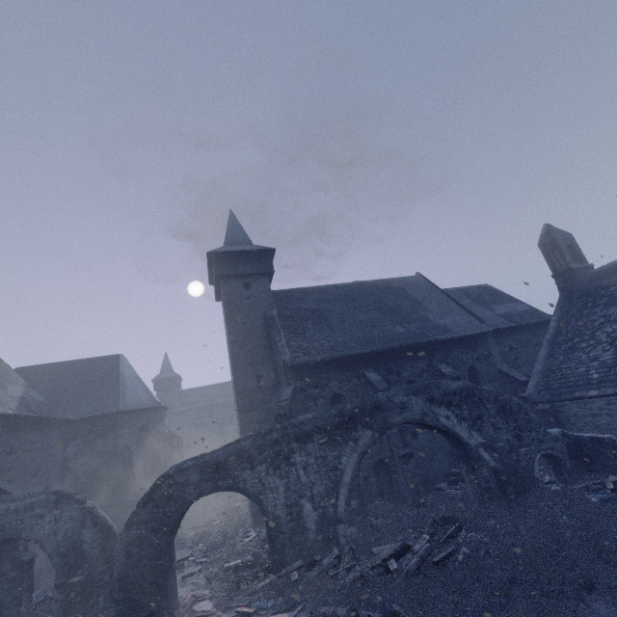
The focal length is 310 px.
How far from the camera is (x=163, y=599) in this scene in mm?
8727

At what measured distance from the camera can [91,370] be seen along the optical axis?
22797 mm

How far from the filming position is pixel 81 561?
9.54m

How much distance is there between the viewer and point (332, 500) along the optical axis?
10258 mm

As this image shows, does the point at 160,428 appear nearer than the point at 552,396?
No

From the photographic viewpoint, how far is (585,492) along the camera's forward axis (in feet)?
35.8

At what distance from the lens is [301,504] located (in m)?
10.0

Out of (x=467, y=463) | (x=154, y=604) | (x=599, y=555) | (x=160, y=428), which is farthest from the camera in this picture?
(x=160, y=428)

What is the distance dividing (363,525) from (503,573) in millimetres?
4155

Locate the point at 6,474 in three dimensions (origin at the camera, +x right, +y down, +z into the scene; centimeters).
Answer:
(-1235, 680, 1261)

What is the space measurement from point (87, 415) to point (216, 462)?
14.8 m

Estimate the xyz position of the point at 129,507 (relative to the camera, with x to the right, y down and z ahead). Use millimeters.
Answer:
(-10280, 11444, 17734)

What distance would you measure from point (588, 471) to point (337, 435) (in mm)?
9941

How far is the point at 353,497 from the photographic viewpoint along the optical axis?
10398 mm

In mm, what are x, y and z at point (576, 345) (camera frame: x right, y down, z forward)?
(13966, 1931, 16047)

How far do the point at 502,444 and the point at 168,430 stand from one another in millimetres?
22811

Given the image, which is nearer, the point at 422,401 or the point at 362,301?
the point at 422,401

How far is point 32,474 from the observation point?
561 inches

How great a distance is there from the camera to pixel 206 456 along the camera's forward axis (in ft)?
33.4

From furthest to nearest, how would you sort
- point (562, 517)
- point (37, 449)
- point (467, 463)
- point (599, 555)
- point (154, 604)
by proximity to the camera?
point (37, 449) > point (467, 463) > point (562, 517) > point (154, 604) > point (599, 555)

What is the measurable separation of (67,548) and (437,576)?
10.9 metres

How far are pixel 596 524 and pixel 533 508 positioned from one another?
7.49 ft
